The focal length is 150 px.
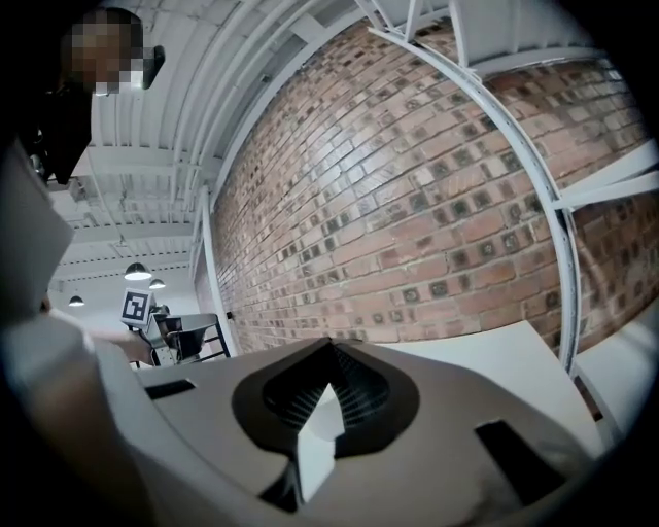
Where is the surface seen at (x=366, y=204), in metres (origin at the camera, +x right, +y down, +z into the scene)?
(0.117, -0.188, 0.487)

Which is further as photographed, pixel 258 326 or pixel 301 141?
pixel 258 326

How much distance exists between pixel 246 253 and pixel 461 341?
1.304 meters

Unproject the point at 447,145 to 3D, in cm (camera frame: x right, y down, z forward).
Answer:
(32.1, -31.9, 30.7)

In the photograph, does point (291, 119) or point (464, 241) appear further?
point (291, 119)

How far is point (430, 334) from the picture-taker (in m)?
0.390

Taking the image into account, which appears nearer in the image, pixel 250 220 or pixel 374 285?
pixel 374 285

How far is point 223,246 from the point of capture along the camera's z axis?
151.6 cm

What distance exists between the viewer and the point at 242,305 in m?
1.304

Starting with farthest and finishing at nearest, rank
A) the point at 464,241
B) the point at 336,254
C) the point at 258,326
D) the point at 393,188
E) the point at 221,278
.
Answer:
the point at 221,278 → the point at 258,326 → the point at 336,254 → the point at 393,188 → the point at 464,241

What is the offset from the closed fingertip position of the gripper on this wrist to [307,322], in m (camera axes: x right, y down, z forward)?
(-0.106, 0.249, 0.624)

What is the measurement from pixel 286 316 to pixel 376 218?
70.2 centimetres

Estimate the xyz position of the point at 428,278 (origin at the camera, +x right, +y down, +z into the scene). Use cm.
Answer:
(27.3, 4.7, 38.9)

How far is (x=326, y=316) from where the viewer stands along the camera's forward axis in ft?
2.110

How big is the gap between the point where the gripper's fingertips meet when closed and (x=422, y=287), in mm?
400

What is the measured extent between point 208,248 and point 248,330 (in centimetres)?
98.9

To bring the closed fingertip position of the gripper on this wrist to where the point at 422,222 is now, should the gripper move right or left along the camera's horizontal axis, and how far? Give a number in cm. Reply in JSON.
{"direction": "right", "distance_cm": 26.2}

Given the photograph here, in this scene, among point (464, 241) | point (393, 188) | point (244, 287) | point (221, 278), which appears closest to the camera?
point (464, 241)

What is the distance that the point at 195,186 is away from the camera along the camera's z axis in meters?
1.655

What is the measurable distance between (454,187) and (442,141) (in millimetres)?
143

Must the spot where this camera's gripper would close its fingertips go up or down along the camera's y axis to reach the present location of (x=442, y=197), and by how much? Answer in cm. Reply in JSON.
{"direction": "up", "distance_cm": 22.4}

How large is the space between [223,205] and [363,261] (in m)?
1.682

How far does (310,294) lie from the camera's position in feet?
2.274

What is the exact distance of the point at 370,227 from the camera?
48.7cm

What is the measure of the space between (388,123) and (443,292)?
0.555m

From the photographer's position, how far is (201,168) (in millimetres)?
1314

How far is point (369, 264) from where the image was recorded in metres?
0.502
